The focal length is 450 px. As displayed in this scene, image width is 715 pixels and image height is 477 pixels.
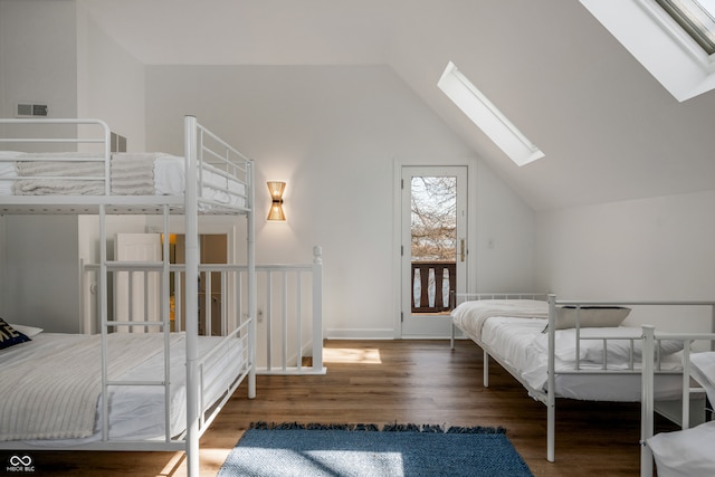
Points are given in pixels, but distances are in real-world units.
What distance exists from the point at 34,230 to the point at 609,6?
3966mm

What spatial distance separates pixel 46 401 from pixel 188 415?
1.96 feet

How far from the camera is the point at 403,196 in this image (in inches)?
189

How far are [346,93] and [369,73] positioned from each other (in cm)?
31

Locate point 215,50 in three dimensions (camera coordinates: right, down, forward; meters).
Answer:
(-1.36, -1.79, 4.33)

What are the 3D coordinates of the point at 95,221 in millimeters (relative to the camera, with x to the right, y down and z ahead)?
(-2130, -136, 3684)

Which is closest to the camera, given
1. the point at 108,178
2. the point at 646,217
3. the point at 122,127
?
the point at 108,178

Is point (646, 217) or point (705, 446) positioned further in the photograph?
point (646, 217)

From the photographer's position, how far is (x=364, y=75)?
473cm

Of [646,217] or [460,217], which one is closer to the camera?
[646,217]

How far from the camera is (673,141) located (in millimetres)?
2330

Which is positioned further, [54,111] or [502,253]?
[502,253]

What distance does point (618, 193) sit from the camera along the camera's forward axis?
3.24 meters

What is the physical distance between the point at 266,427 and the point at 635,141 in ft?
8.86

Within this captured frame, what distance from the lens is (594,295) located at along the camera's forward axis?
367cm

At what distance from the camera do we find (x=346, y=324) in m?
4.79

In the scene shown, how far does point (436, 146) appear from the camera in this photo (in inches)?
187

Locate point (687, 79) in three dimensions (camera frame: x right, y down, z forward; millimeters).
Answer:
(1507, -724, 2068)

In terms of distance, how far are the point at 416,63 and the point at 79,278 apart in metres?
3.26

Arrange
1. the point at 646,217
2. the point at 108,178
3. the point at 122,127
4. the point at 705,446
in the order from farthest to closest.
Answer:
1. the point at 122,127
2. the point at 646,217
3. the point at 108,178
4. the point at 705,446

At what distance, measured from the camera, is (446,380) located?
352cm

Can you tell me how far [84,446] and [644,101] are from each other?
10.0 feet

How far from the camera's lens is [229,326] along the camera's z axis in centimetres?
467
